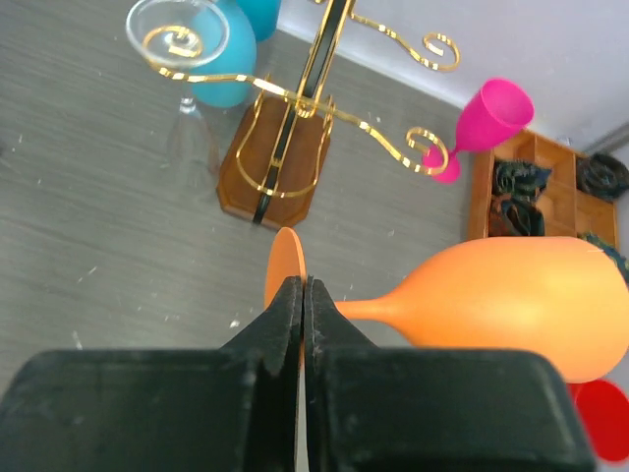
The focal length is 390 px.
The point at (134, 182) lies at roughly 20.5 inches from the camera.
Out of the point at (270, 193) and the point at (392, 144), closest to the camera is the point at (270, 193).
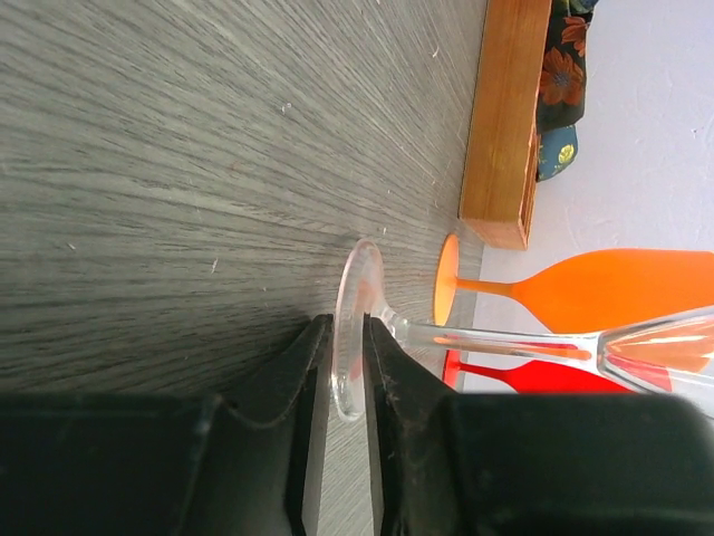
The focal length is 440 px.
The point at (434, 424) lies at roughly 1.6 inches from the camera.
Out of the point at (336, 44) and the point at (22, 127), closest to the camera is the point at (22, 127).
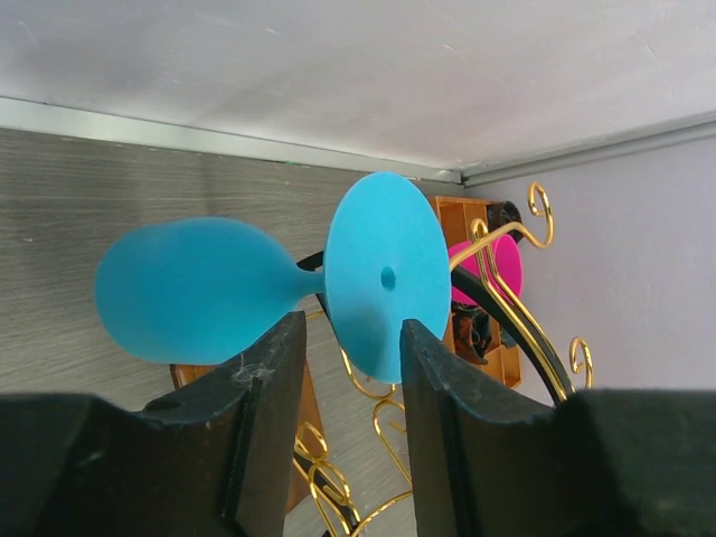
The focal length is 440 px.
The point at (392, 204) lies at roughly 6.2 inches from the camera.
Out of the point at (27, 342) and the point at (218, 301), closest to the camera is the point at (218, 301).
